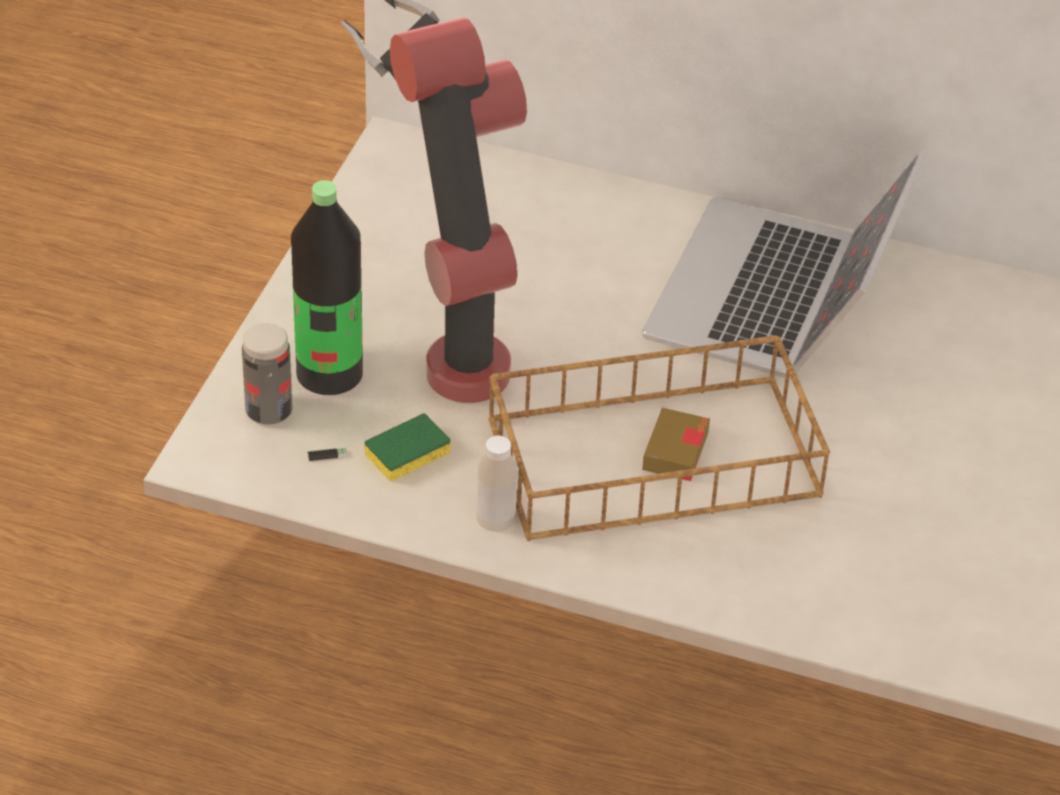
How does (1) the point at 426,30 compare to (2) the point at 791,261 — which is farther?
(2) the point at 791,261

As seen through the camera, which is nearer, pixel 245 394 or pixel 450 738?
pixel 245 394

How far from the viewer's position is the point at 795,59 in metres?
3.509

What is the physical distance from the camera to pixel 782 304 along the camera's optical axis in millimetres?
3532

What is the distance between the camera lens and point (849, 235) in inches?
143.37

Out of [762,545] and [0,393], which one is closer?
[762,545]

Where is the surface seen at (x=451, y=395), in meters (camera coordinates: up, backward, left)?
(0.003, -3.382, 0.101)

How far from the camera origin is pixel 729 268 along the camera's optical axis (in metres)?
3.583

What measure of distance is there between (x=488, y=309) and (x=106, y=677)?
93.4cm

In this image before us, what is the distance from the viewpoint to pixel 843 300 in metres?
3.364

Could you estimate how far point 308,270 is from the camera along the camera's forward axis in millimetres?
3250

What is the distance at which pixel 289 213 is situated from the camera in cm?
461.9

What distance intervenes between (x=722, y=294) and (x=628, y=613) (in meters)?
0.584

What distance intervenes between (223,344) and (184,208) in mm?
366

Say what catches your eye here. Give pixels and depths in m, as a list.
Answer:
- laptop (771, 278): 3.568 m
- USB stick (327, 454): 3.305 m

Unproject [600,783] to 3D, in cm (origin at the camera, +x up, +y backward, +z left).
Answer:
(-55.2, -372.9, -10.0)

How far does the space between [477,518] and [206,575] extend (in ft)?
2.884

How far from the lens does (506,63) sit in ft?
10.665
